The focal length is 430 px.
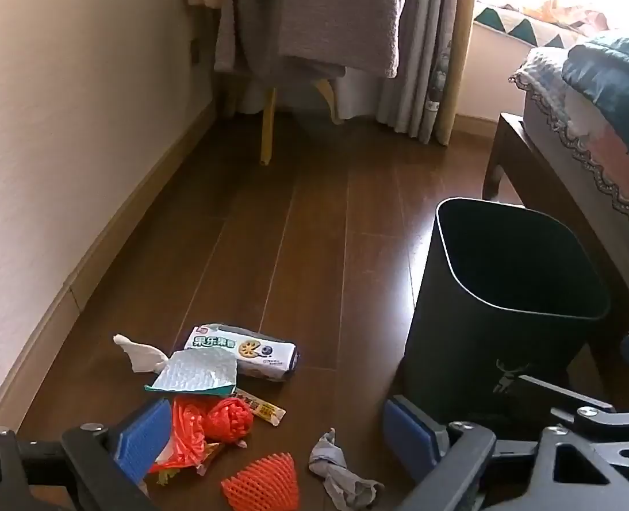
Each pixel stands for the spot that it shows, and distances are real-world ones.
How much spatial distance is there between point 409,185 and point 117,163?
71.7cm

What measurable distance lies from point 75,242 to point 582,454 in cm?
82.1

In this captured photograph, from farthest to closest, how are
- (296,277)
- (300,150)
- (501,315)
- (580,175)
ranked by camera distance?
(300,150), (296,277), (580,175), (501,315)

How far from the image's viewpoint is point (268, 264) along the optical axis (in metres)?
0.840

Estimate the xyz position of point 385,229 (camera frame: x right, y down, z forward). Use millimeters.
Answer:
(157, -60, 944)

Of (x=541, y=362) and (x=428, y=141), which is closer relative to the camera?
(x=541, y=362)

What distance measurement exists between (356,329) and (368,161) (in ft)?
2.003

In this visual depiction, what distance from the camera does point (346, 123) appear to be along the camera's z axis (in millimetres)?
1412

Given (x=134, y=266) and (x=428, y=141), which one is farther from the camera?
(x=428, y=141)

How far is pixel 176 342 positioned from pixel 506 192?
0.882 m

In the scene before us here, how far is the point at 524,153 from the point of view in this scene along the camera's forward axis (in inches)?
32.06

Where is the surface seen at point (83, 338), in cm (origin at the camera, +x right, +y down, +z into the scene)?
(-40.9, 14.1, 67.3)

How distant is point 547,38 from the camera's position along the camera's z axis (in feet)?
4.143

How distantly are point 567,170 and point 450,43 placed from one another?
2.747 ft

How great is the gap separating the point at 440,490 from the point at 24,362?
0.709 metres

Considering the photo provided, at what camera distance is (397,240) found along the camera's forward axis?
919mm

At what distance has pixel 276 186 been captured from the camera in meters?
1.053

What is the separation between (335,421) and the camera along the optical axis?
59.9 cm

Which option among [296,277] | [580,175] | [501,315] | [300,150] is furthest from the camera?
[300,150]

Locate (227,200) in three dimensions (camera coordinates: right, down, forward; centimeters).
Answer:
(-20.2, -13.2, 99.8)

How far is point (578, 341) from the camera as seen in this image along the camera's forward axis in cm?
43.5

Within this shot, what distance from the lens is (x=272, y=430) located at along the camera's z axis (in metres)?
0.581

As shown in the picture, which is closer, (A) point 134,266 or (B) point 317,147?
(A) point 134,266
